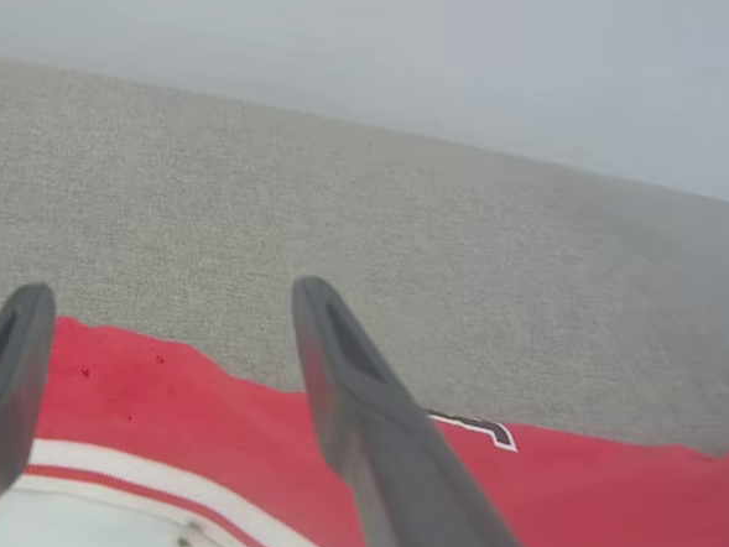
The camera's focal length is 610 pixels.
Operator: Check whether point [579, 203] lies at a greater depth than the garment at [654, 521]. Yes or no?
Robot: yes
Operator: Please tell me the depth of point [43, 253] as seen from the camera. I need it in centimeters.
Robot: 25.5 centimeters
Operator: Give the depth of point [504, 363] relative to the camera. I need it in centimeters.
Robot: 33.4 centimeters
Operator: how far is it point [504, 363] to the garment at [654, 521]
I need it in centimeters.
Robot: 8.9 centimeters
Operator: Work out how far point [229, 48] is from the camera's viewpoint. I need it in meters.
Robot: 0.576 meters
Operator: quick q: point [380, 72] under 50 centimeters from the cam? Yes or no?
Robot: no
